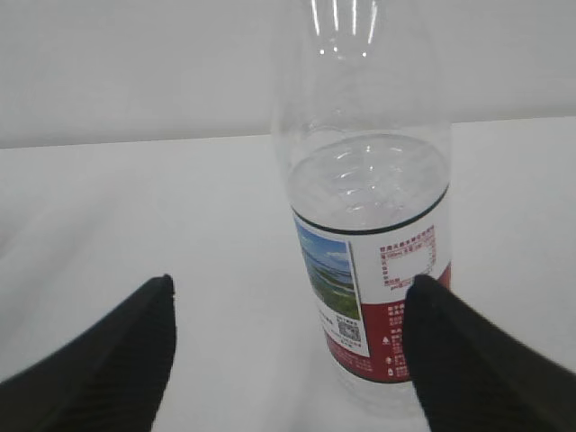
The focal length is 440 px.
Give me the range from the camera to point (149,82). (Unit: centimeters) 48.8
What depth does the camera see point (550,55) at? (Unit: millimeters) 376
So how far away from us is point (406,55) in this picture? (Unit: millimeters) 403
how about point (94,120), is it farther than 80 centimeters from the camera no
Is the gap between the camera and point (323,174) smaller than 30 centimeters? yes
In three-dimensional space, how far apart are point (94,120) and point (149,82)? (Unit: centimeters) 10.3
